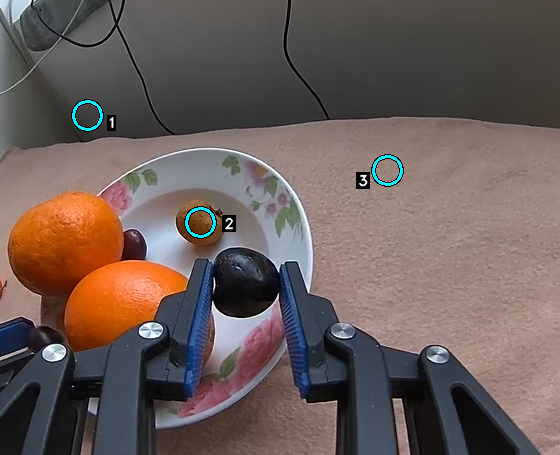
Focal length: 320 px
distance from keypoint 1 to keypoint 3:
53 centimetres
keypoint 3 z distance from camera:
20 centimetres
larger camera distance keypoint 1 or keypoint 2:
keypoint 1
